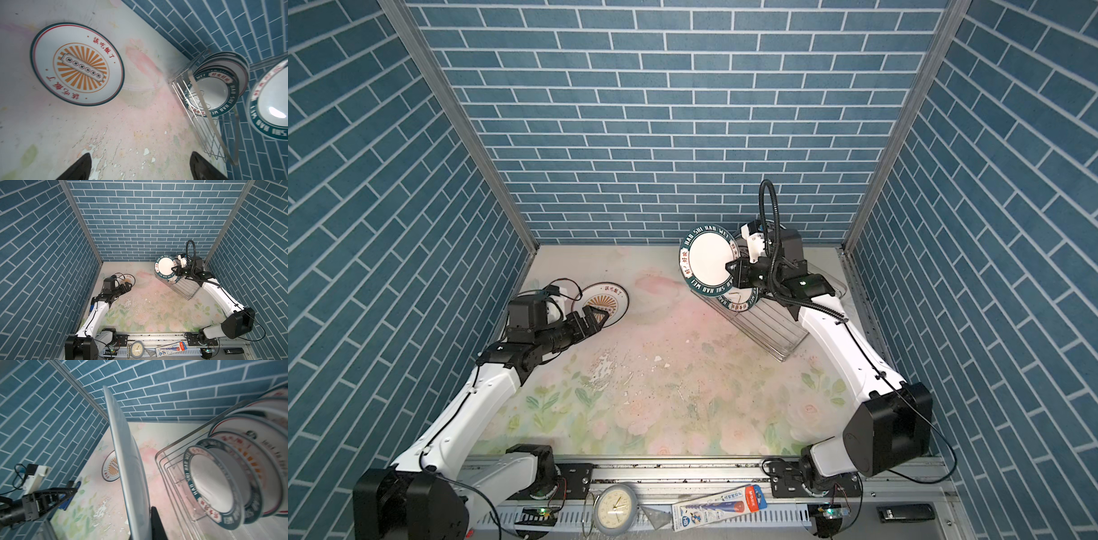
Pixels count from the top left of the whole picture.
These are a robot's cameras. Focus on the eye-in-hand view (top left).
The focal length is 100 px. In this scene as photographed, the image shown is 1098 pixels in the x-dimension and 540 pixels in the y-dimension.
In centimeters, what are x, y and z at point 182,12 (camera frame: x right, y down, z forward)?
(17.1, -32.1, 40.6)

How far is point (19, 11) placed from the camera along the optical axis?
0.624ft

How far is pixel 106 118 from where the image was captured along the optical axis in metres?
0.24

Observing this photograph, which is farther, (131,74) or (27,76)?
(131,74)

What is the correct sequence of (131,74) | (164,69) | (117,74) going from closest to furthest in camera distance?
1. (117,74)
2. (131,74)
3. (164,69)

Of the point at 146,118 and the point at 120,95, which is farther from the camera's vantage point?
the point at 146,118

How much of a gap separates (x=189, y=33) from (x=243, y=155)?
74.0 centimetres

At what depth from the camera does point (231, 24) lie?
435 mm

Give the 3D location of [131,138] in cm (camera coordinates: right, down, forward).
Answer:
(-2.3, 10.2, 27.3)

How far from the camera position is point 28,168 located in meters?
0.16

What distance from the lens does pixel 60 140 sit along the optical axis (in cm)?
18.7

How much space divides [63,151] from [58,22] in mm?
255

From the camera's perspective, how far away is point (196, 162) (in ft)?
0.27

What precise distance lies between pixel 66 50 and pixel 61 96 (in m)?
0.10

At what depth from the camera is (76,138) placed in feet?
0.66

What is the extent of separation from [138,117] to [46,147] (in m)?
0.20

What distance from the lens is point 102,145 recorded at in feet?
0.75
